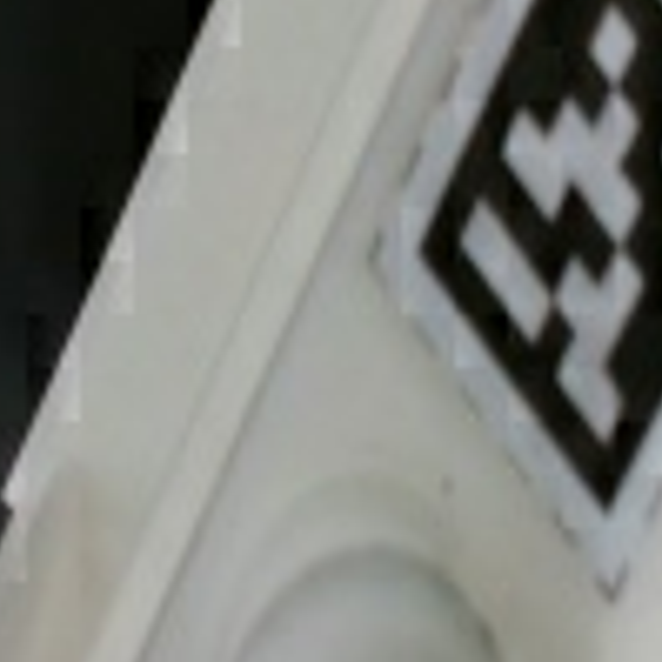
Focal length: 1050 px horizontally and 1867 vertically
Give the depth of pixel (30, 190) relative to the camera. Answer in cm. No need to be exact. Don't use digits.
Twenty-four centimetres
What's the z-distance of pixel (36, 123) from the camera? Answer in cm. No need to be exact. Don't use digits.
Twenty-three centimetres
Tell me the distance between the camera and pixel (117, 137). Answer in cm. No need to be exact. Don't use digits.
Twenty-four centimetres
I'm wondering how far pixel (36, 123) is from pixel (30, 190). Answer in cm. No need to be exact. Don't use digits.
One centimetre
